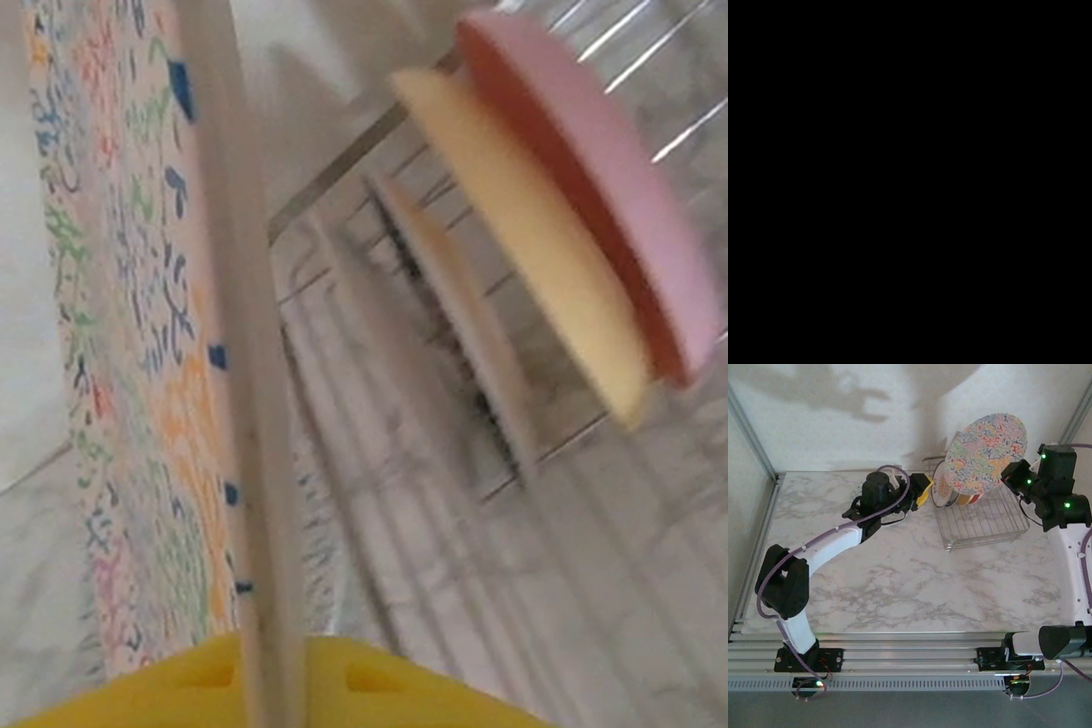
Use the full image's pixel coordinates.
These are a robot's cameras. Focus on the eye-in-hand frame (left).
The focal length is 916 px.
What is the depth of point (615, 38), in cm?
52.8
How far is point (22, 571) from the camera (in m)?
0.808
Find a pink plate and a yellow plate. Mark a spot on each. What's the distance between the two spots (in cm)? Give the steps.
Pink plate: at (603, 184), depth ≈ 32.1 cm
Yellow plate: at (522, 263), depth ≈ 33.5 cm
Offset across the image ≈ 3.7 cm
Depth offset = 33.5 - 32.1 = 1.4 cm
Distance = √(offset across the image² + depth offset²) = √(3.7² + 1.4²) = 4.0 cm
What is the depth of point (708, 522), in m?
0.435
